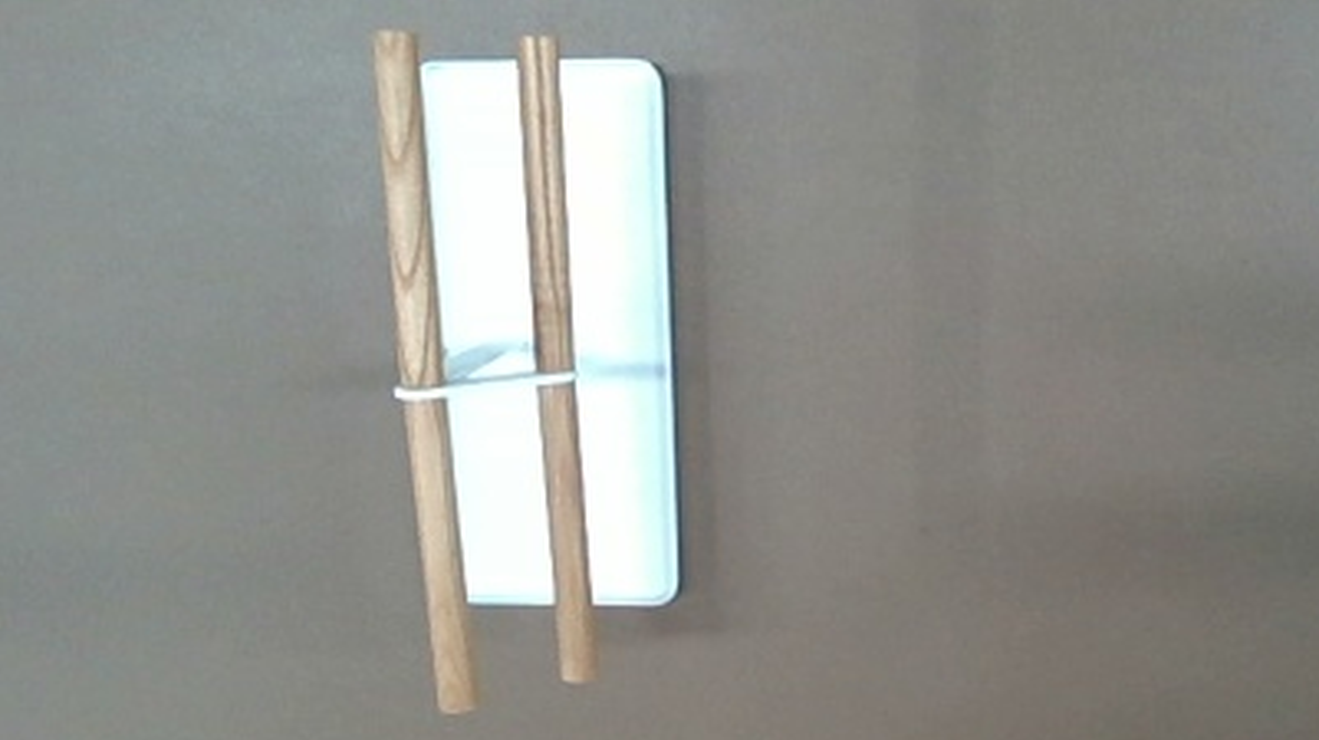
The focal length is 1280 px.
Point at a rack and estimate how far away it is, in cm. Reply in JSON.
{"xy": [550, 340], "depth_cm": 46.2}
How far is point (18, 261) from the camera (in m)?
0.566
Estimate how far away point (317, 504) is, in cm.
58.7
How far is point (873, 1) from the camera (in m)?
0.528
